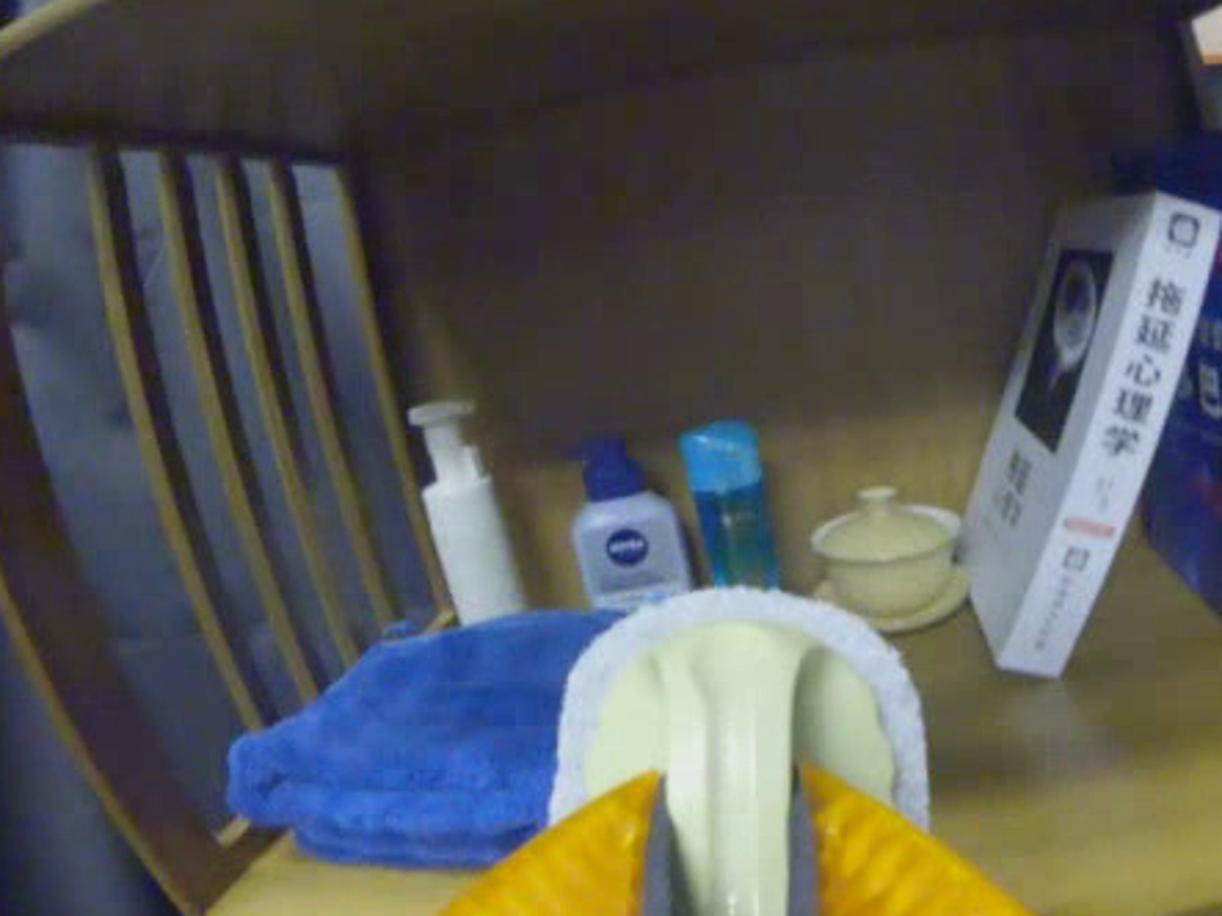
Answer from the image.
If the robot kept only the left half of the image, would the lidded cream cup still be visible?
no
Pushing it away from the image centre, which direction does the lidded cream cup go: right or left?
right
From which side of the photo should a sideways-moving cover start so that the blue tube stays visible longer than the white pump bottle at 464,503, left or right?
left
